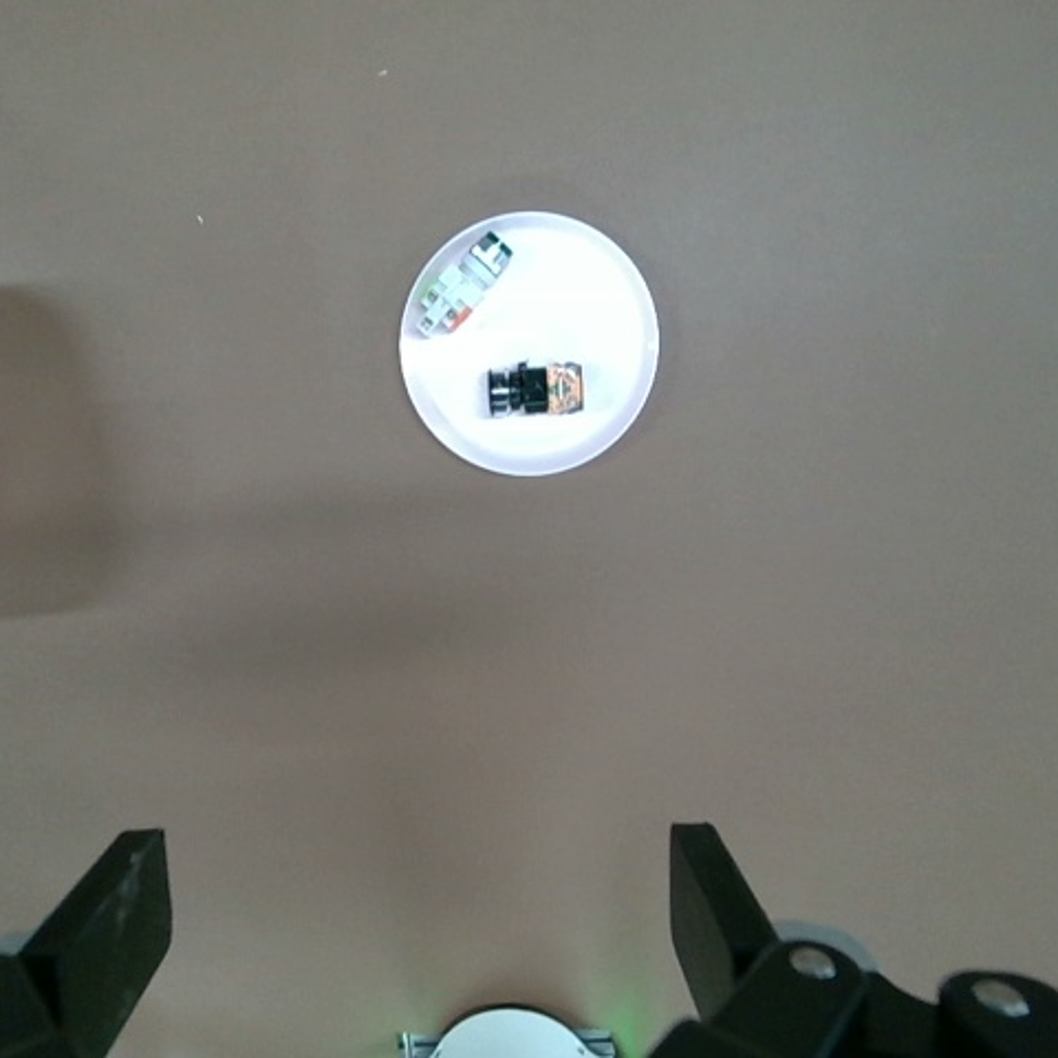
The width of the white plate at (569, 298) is 7.3 inches.
